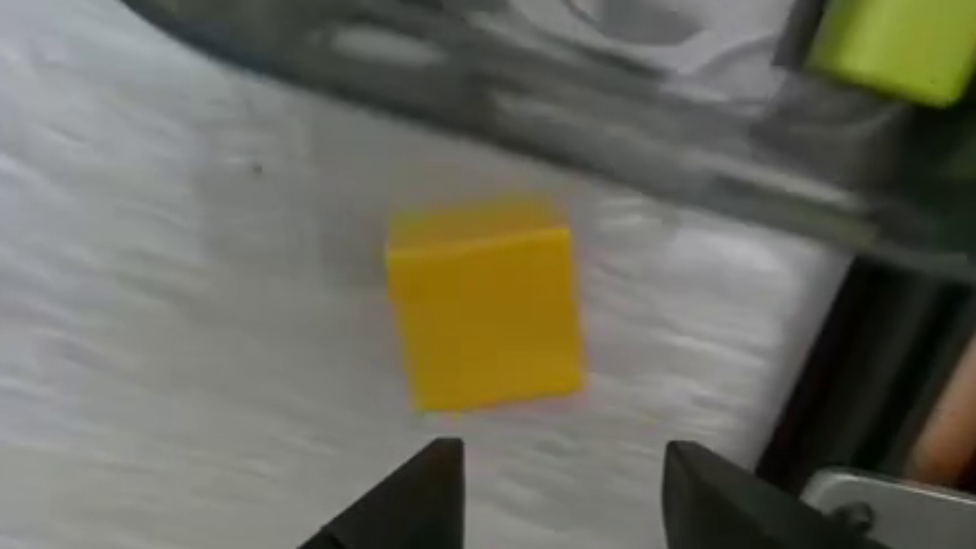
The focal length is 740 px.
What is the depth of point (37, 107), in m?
0.13
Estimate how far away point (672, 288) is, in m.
0.16
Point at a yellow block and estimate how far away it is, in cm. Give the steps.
Position in the image: (480, 256)
Opposite edges: (399, 316), (571, 290)
Size in pixels = √((571 - 399)² + (316 - 290)²) = 174 px
Physical size ≈ 2.9 cm
Depth = focal length × physical size / size in pixels = 740 × 2.9 / 174 = 12.3 cm
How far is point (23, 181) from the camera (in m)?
0.14
